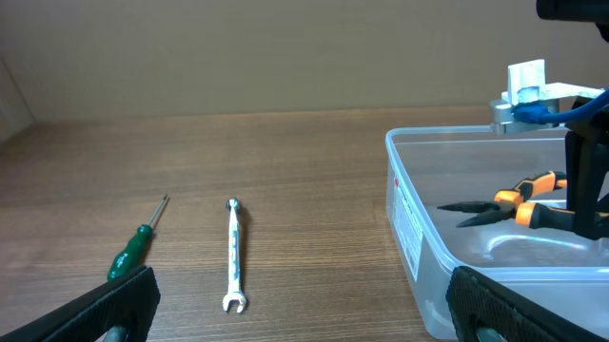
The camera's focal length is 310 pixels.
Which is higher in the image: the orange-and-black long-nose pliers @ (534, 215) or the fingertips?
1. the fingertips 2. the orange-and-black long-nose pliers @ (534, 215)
2
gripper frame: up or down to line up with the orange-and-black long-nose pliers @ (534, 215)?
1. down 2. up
1
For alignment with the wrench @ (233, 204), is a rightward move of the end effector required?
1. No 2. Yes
1
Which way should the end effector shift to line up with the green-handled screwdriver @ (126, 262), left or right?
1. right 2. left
2
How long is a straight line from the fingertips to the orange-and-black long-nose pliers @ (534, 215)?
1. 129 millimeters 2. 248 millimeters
2
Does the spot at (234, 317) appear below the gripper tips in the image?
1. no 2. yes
2
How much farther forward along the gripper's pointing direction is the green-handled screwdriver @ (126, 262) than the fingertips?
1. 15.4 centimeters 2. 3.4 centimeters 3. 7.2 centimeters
1
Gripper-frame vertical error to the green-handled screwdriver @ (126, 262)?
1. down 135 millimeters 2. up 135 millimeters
1
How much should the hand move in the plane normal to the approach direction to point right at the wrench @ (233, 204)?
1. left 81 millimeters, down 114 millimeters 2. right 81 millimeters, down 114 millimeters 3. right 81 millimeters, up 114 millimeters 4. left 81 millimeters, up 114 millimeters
1
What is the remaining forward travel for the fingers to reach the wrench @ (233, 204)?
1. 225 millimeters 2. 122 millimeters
1
